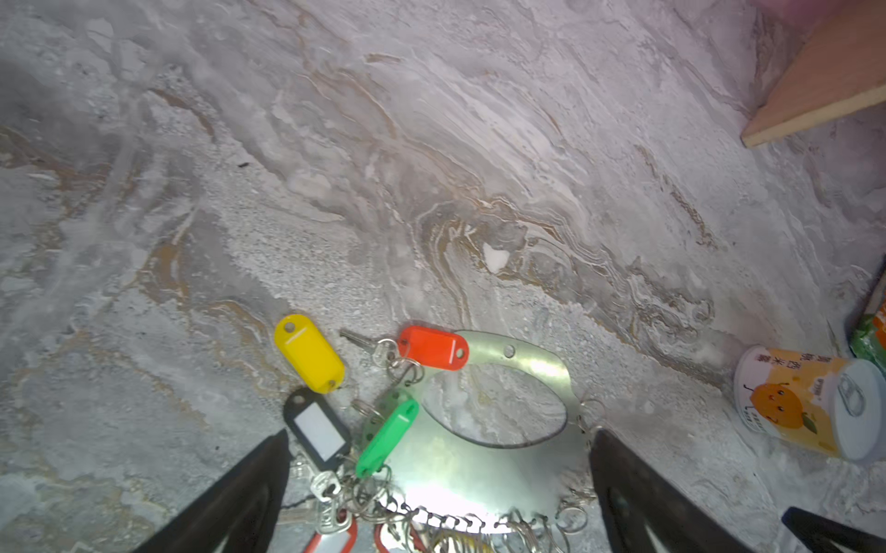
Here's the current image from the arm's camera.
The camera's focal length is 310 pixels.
Assuming x increases rightward, does the yellow tag at (302, 344) have a larger x-coordinate than the image's centre pixel? -> No
Which side border of the image, left or right, has less space between it and the yellow tag at (302, 344)? -> Left
